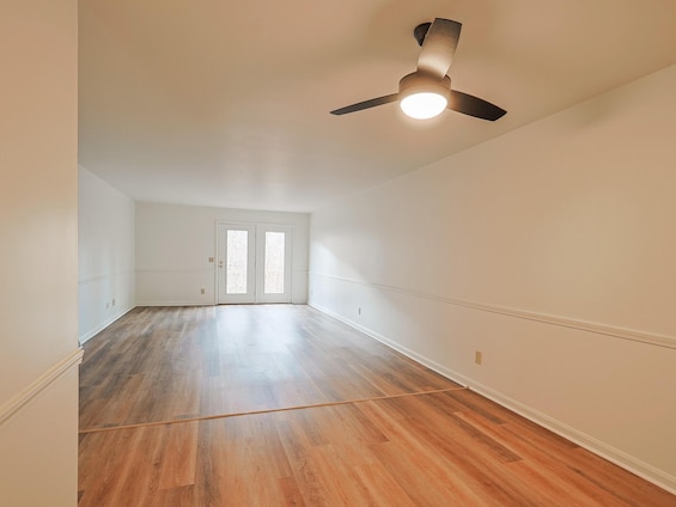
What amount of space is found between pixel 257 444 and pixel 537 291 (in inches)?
90.2

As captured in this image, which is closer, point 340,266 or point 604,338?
point 604,338

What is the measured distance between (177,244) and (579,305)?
741 centimetres

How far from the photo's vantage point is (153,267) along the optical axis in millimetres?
7473

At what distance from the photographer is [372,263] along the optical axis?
17.0 feet

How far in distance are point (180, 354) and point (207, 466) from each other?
2.39 metres

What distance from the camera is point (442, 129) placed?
2837 millimetres

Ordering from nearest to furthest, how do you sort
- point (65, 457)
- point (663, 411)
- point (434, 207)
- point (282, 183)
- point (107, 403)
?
point (65, 457) < point (663, 411) < point (107, 403) < point (434, 207) < point (282, 183)

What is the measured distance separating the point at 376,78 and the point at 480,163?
1593mm

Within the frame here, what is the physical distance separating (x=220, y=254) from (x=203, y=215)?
0.93 metres

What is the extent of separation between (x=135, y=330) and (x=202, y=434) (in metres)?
3.61

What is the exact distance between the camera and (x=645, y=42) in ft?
5.46

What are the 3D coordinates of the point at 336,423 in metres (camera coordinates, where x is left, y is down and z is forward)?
(0.01, 1.24, 2.50)

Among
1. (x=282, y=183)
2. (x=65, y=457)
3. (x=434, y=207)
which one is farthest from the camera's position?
(x=282, y=183)

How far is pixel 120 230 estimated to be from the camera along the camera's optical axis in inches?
246

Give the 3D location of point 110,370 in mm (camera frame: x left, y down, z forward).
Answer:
(2295, 1178, 3513)

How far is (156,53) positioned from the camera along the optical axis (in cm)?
186

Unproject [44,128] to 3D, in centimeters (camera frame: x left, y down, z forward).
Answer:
(95, -41, 113)

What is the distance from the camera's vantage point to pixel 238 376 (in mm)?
3408

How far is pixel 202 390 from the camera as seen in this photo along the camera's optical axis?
305cm

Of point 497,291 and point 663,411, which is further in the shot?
point 497,291

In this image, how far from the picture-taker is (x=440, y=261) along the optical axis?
368cm
